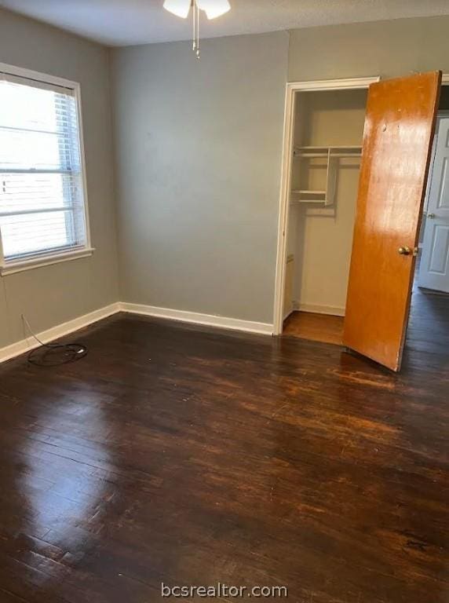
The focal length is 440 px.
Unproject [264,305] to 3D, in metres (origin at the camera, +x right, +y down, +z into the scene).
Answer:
(0.38, 0.04, 4.19)

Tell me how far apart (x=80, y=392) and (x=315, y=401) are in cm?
162

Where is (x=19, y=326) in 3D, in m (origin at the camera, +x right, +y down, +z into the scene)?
(-1.70, 0.20, 3.62)

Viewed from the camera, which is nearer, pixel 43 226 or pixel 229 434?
pixel 229 434

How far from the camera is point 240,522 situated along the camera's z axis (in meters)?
1.91

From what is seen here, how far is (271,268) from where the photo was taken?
160 inches

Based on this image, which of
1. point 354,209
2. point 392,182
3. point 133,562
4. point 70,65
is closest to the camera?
point 133,562

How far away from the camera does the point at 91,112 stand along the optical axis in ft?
13.4

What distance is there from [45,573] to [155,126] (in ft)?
12.2

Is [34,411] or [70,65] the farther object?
[70,65]

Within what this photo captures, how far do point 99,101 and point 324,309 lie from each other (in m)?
3.13

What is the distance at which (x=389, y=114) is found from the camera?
3.16 meters

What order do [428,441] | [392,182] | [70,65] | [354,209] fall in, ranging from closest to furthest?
1. [428,441]
2. [392,182]
3. [70,65]
4. [354,209]

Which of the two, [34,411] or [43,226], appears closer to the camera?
[34,411]

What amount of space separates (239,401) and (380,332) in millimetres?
1303

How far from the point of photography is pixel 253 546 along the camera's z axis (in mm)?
1784

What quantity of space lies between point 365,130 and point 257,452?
2.55 meters

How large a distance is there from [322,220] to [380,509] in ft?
10.7

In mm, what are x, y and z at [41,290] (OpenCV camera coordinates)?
(-1588, -92, 3799)

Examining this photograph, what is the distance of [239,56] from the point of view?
3711 mm

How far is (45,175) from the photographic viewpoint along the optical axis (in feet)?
12.2

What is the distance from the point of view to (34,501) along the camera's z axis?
202cm

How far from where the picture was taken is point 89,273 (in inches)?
171
